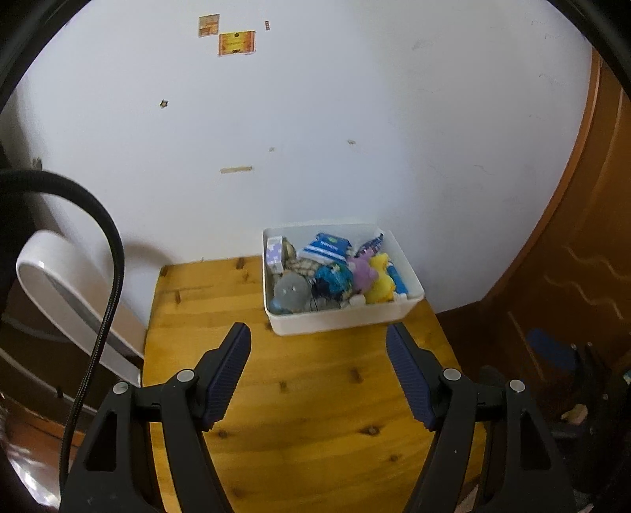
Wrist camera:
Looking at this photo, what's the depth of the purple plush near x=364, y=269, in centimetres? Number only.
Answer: 40.7
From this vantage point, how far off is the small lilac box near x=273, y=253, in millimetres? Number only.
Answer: 428
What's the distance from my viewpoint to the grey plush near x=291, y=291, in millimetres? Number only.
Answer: 375
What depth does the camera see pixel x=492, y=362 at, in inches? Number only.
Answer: 39.1
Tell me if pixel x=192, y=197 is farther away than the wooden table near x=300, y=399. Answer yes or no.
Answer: Yes.
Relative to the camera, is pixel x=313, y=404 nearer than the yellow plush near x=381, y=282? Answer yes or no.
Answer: Yes.
